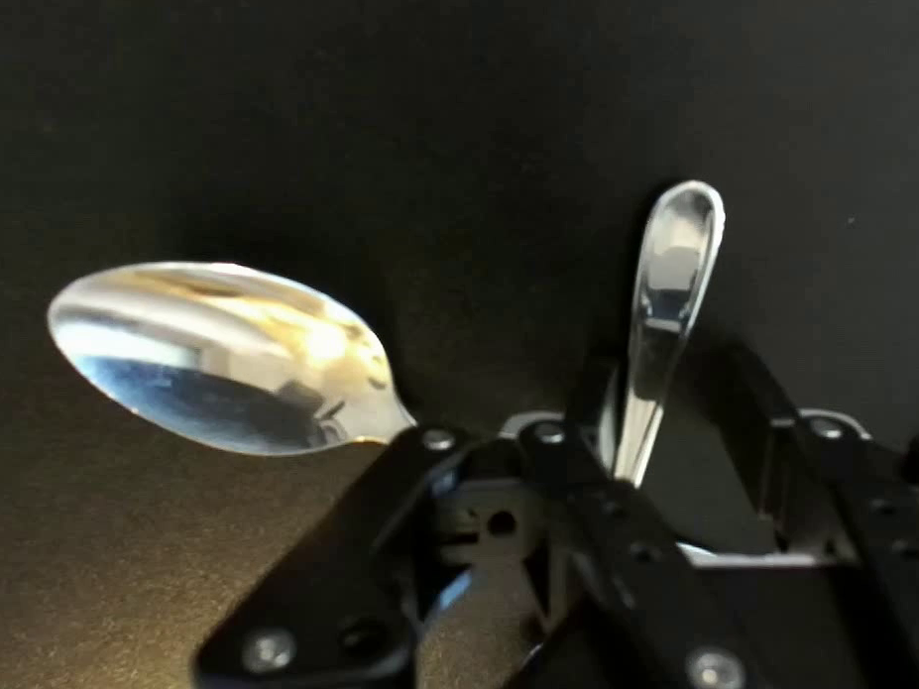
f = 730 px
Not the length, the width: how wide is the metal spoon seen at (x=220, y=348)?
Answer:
about 3.5 centimetres
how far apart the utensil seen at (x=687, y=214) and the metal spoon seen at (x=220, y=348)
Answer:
about 9.6 centimetres
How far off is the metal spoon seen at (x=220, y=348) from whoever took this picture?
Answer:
about 13.0 centimetres
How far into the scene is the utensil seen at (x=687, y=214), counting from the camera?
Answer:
about 15.5 centimetres
